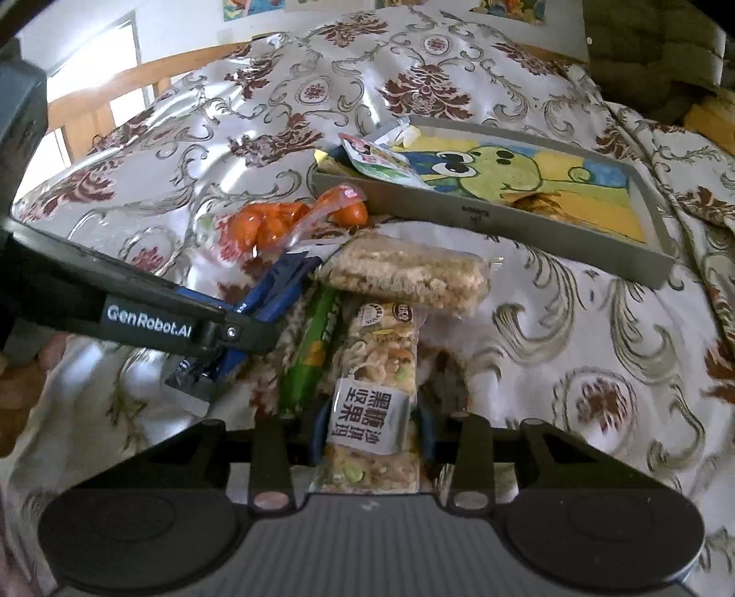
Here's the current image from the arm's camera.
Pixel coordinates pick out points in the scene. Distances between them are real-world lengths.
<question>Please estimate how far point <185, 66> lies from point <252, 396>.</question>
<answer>~821 mm</answer>
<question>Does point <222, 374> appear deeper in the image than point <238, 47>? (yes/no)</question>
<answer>No</answer>
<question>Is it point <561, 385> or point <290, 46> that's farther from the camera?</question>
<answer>Point <290, 46></answer>
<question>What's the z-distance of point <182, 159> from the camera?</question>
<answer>~329 mm</answer>
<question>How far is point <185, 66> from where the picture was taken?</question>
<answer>~541 mm</answer>
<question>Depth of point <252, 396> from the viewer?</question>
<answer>~173 mm</answer>
